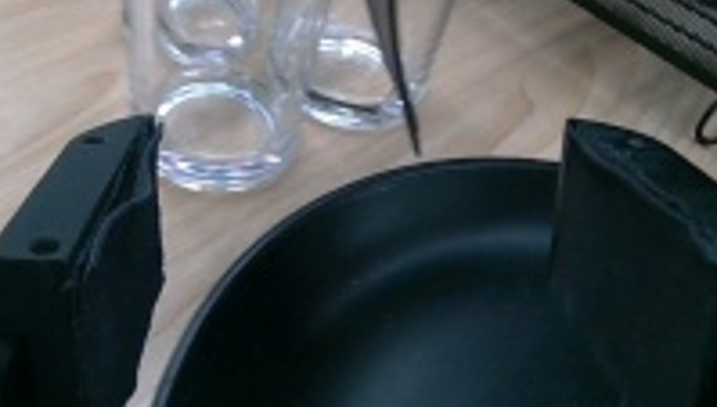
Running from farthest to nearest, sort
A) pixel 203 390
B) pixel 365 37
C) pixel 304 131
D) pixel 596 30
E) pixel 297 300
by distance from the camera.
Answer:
pixel 596 30 > pixel 304 131 > pixel 365 37 > pixel 297 300 > pixel 203 390

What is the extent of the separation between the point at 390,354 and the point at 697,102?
21.5cm

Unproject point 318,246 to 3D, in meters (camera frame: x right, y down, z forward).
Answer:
(-0.011, 0.011, 0.202)

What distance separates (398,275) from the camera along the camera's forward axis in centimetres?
21.7

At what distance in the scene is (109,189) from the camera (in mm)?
82

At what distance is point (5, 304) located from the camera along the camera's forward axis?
0.069m

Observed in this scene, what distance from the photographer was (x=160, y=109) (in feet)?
0.756

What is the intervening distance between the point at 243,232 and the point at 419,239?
57 millimetres

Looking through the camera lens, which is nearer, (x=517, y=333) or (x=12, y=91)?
(x=517, y=333)

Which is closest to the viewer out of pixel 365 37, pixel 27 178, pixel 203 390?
pixel 203 390

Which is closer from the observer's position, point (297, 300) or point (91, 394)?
point (91, 394)

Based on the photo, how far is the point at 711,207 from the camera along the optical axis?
0.080 m

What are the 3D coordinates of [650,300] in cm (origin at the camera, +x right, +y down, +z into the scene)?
(2.9, 1.0, 8.4)

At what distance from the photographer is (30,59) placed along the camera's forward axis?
0.276 m

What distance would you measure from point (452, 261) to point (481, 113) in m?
0.104

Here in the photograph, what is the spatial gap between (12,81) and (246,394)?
15.9 centimetres

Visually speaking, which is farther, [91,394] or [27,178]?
[27,178]

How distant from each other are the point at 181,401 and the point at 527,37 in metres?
0.254

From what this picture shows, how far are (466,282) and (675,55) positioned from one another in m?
0.161

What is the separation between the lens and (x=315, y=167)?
0.270 metres

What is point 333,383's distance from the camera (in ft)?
0.635

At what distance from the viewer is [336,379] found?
0.638 feet

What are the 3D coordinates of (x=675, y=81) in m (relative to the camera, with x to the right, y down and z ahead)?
(0.140, -0.055, 0.357)
